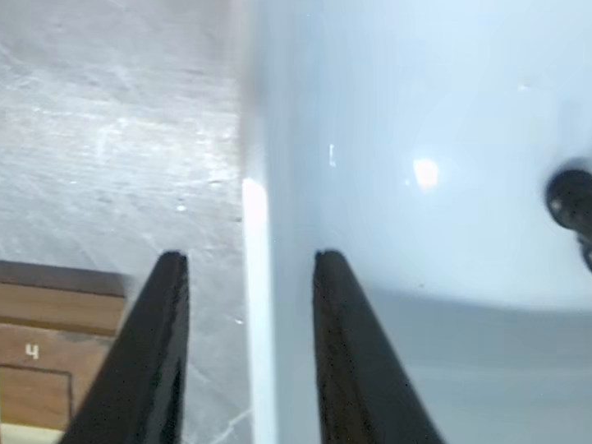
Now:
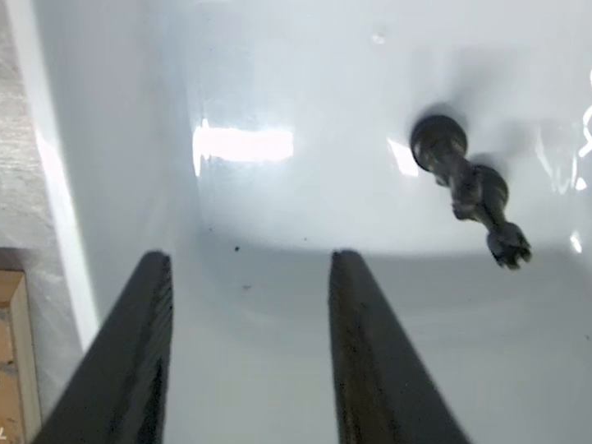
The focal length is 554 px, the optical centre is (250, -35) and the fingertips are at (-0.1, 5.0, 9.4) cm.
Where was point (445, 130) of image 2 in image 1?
[589, 187]
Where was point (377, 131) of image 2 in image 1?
[513, 182]
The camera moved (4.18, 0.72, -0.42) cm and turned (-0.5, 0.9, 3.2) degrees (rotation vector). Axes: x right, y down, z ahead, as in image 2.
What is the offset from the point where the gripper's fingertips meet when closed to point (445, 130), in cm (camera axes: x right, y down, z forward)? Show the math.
Same point in image 1: (589, 187)
Lens distortion: small
Without the rotation = (589, 187) rotated by (0.5, -0.9, -3.2) degrees = (588, 161)
Disparity in x = 588 - 445 = 143 px
Pixels from centre = 588 - 250 = 338 px
Depth = (focal length * move right - pixels from centre * move ahead) / disparity = (554 * 4.18 - 338 * (-0.42)) / 143 = (2315.72 - (-141.96)) / 143 = 2457.68 / 143 = 17.2 cm
Right of the camera ~ 6.1 cm
Down from the camera ~ 4.8 cm
From the fingertips = (right, down, depth) - fingertips = (6.1, 4.8, 17.2) - (-0.1, 5.0, 9.4) = (6.2, -0.2, 7.8) cm
Between the fingers? no
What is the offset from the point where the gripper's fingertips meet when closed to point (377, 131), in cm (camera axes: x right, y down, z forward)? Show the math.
Same point in image 1: (513, 182)
Lens distortion: small
Without the rotation = (513, 182) rotated by (0.5, -0.9, -3.2) degrees = (513, 160)
Disparity in x = 513 - 377 = 136 px
Pixels from centre = 513 - 250 = 263 px
Depth = (focal length * move right - pixels from centre * move ahead) / disparity = (554 * 4.18 - 263 * (-0.42)) / 136 = (2315.72 - (-110.46)) / 136 = 2426.18 / 136 = 17.8 cm
Right of the camera ~ 4.1 cm
Down from the camera ~ 5.0 cm
From the fingertips = (right, down, depth) - fingertips = (4.1, 5.0, 17.8) - (-0.1, 5.0, 9.4) = (4.2, 0.0, 8.4) cm
Between the fingers? no
